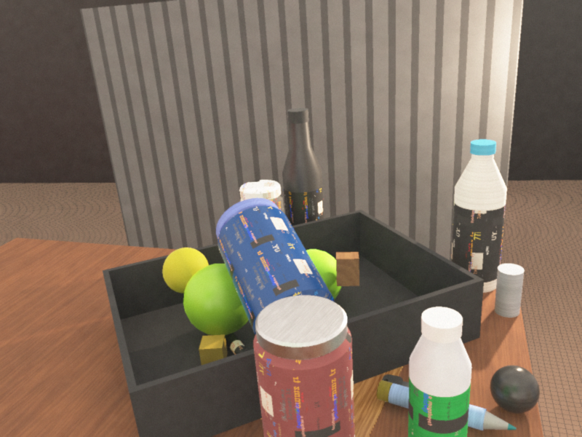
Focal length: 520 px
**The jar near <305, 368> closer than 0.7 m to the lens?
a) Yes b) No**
a

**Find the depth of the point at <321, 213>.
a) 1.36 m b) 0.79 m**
b

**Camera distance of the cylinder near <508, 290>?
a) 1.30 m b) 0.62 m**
b

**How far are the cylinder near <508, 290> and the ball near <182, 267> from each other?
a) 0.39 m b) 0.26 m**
a

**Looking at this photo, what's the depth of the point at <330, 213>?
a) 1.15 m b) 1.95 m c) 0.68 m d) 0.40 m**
a

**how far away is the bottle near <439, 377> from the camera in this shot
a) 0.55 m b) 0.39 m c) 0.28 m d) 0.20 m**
b

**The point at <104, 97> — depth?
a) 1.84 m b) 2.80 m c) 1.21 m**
c

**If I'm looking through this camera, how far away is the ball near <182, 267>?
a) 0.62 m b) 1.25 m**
a

